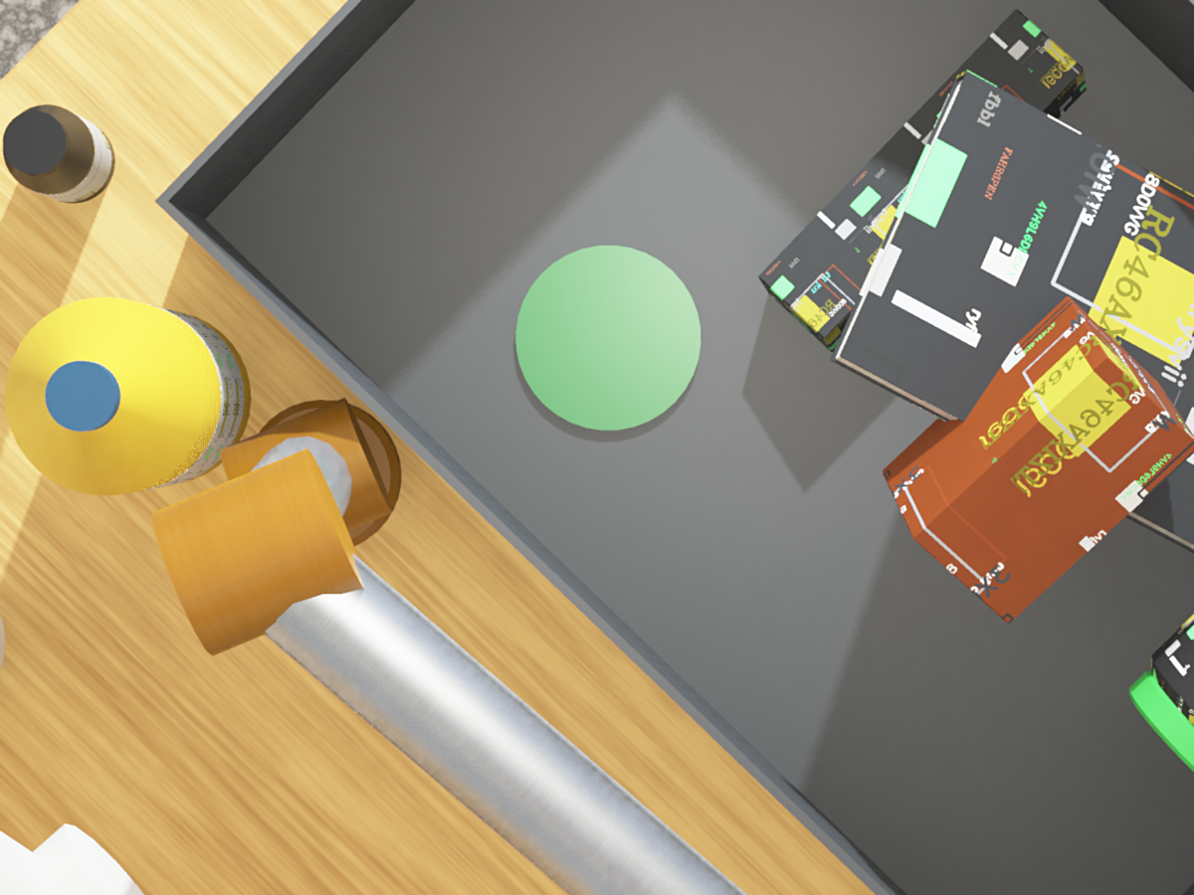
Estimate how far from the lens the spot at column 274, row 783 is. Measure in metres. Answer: That's 1.89 m.
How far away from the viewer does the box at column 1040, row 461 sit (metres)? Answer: About 1.68 m.
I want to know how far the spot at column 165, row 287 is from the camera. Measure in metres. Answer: It's roughly 1.88 m from the lens.
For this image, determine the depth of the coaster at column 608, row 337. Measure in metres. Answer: I'd say 1.88 m.
